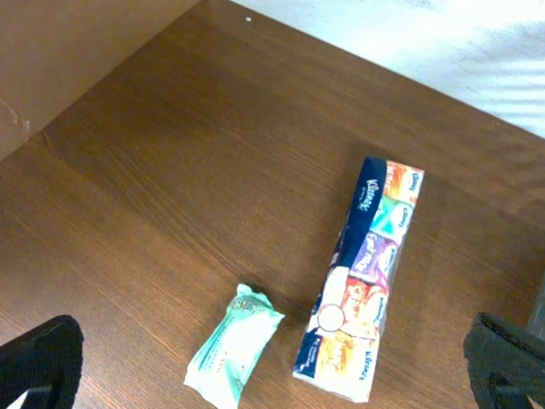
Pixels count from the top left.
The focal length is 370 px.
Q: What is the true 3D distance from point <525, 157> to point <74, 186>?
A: Roughly 63.8 cm.
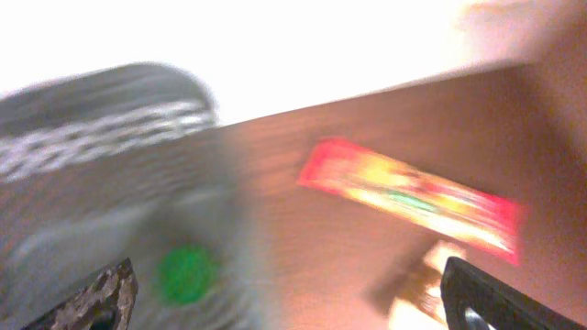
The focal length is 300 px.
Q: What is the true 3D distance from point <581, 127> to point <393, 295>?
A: Roughly 43.2 cm.
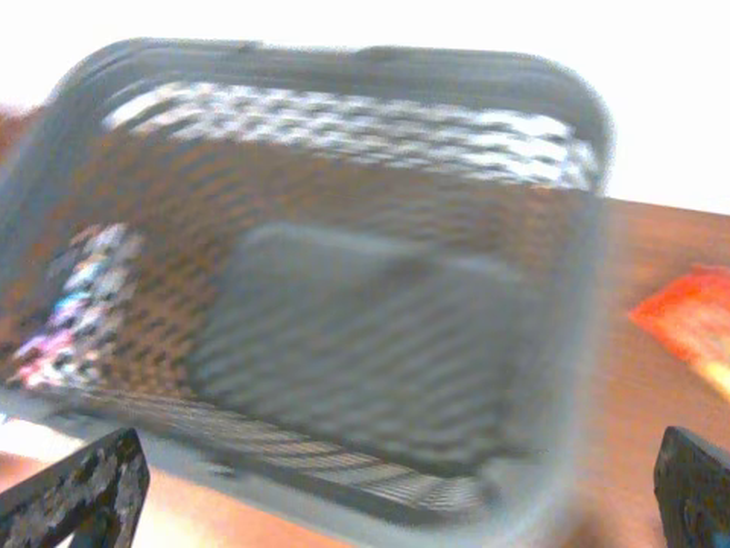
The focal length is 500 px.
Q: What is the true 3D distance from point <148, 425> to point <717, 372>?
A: Roughly 47.8 cm.
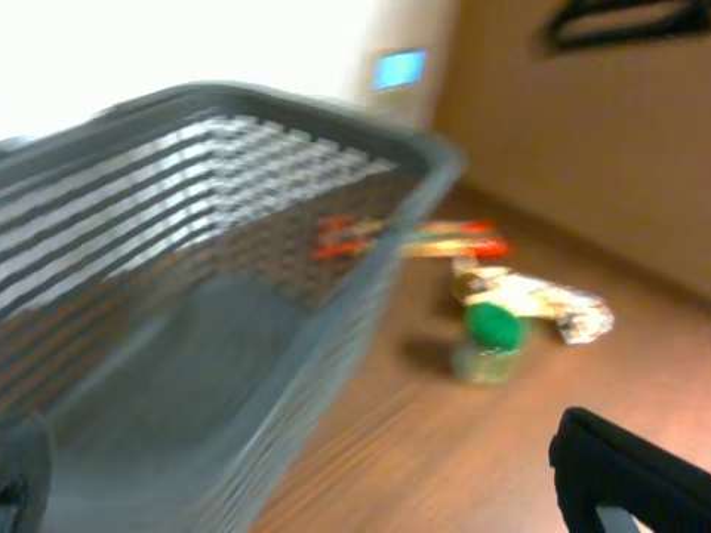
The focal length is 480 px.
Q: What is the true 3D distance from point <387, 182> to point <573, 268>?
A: Roughly 50.2 cm.
